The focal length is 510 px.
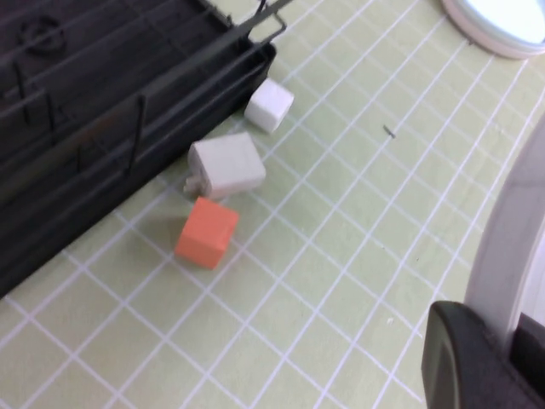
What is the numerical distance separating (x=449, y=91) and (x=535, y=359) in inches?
23.08

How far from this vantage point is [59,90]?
1.436 ft

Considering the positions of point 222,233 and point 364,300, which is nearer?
point 222,233

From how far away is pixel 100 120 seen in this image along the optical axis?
29.7cm

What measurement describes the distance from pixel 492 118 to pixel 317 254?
12.53 inches

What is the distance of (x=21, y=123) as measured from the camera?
16.16 inches

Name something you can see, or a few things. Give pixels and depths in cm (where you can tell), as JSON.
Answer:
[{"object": "orange cube", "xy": [207, 233], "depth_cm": 39.2}, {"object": "rack", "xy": [102, 111]}]

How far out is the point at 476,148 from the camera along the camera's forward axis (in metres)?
0.590

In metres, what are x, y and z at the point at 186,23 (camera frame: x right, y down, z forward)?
(-0.083, -0.188, 0.517)

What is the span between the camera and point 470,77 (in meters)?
0.648

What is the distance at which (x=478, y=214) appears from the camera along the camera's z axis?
1.783ft

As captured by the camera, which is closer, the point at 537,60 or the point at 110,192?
the point at 110,192

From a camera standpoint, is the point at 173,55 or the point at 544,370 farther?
the point at 173,55

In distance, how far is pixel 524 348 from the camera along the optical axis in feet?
0.299

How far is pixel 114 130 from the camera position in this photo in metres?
0.421

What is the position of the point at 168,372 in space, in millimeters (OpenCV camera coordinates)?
(-73, 116, 373)

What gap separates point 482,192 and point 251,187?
0.875 feet

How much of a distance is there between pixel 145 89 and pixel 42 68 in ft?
0.599
